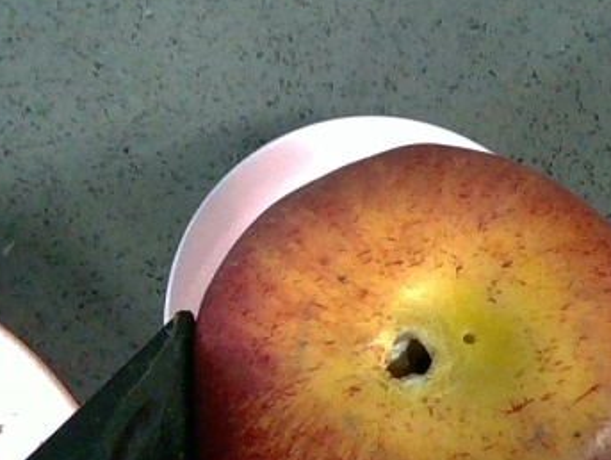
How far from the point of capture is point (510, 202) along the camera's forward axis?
0.091 m

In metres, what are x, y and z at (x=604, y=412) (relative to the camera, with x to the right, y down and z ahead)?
(0.034, 0.021, 0.079)

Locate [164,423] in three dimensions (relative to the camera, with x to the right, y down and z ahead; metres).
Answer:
(-0.017, 0.023, 0.088)

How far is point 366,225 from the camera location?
3.57 inches

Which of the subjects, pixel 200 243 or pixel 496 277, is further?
pixel 200 243

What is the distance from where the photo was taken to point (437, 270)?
87 mm

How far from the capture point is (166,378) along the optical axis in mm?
88

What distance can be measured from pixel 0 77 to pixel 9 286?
79 mm

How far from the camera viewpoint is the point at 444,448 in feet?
0.259

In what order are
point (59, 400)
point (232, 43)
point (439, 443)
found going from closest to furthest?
point (439, 443), point (59, 400), point (232, 43)

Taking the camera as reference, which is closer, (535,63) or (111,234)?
(111,234)

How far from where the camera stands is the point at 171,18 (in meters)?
0.278

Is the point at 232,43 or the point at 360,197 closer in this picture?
the point at 360,197

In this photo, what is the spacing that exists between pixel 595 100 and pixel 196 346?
237 millimetres

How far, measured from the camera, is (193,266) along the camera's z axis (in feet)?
0.640

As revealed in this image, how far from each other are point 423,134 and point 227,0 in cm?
11.0

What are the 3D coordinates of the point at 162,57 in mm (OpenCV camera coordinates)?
(-53, -65, 271)

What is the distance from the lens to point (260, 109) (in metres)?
0.266

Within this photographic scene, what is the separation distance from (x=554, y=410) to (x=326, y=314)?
0.028 m

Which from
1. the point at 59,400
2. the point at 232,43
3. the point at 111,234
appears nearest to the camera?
the point at 59,400

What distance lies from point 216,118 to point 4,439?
0.124 meters

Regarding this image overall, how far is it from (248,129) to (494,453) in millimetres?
199

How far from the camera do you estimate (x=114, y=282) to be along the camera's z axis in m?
0.236
